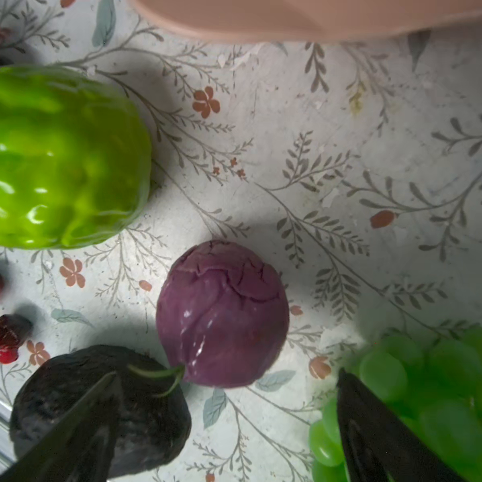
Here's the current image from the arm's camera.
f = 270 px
Viewed from the camera, which direction does the green grapes at pixel (444, 396) move if it trades places with the avocado: right or left? Answer: left
If the arm must stay on the far side of the green grapes at pixel (444, 396) from the purple fruit at pixel (221, 312), which side of the green grapes at pixel (444, 396) should it be on, right or left? Answer: right
Using the usual image convention with the origin at the top-left corner, which has a smaller row index: the purple fruit at pixel (221, 312) or the avocado? Answer: the purple fruit
Which side of the avocado would you tap to send it away from the middle of the picture, left or right? Answer: right
In top-left-origin pixel coordinates, would checking whether the y of the green grapes at pixel (444, 396) is below the y of the purple fruit at pixel (221, 312) numerically return true? Answer: no
